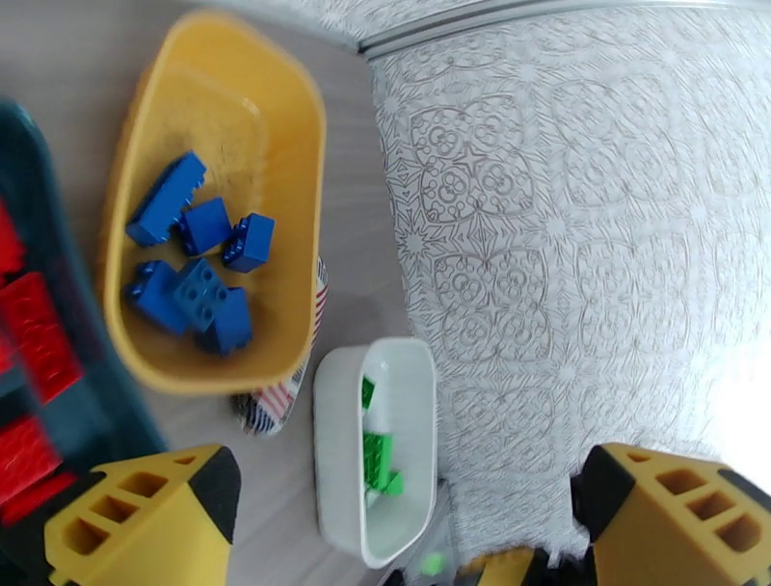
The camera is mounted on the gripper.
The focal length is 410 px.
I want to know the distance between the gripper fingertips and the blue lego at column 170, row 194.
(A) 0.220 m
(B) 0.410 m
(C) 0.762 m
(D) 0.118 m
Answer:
(A) 0.220 m
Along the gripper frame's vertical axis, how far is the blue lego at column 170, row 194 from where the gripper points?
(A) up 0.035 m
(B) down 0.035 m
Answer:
(A) up 0.035 m
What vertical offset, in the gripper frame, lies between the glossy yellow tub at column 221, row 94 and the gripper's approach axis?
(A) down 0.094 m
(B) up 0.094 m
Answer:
(B) up 0.094 m
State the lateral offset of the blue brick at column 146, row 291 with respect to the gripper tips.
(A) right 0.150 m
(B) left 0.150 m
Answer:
(B) left 0.150 m
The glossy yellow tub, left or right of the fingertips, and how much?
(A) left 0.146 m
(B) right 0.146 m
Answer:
(A) left 0.146 m
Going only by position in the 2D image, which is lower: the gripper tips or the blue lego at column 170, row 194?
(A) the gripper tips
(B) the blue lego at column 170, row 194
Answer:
(A) the gripper tips
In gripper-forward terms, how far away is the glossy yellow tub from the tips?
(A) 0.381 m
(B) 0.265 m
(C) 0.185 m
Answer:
(B) 0.265 m
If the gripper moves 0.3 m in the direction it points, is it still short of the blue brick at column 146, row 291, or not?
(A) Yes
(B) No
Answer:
(B) No
